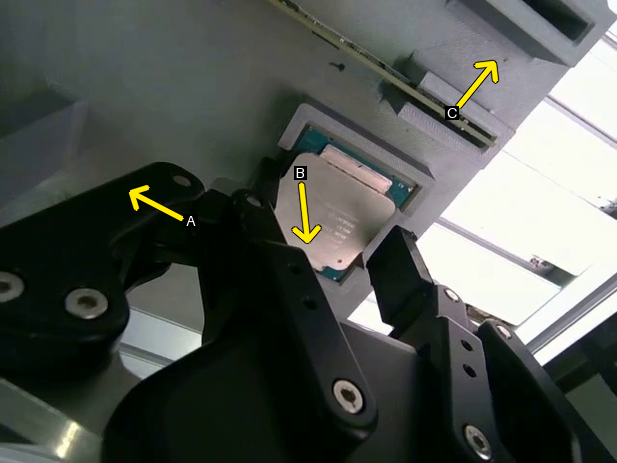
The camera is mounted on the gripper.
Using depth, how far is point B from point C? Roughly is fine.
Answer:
90mm
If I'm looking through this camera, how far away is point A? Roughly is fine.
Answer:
92mm
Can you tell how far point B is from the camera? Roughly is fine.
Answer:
151mm
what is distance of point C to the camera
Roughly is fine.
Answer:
128mm
